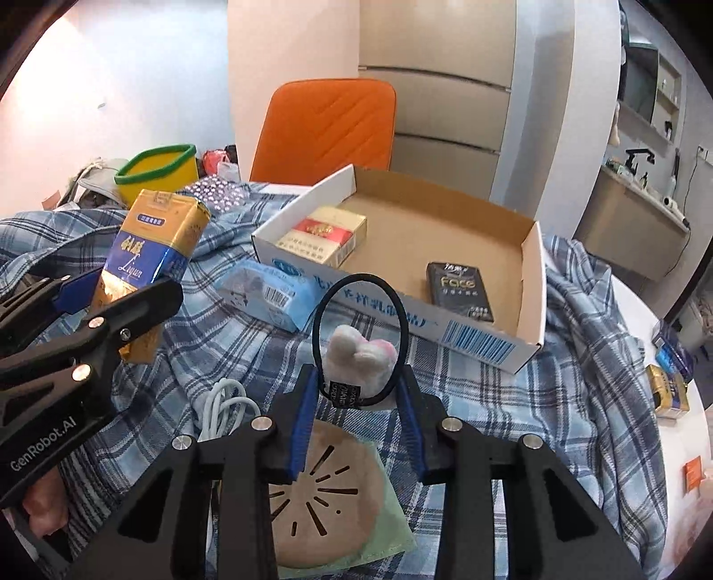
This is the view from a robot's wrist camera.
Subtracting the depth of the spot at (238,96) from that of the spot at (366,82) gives -77 cm.
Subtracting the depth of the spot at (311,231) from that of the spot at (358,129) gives 23 cm.
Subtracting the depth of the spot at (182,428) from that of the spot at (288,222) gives 12 cm.
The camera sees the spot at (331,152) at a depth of 53 cm.
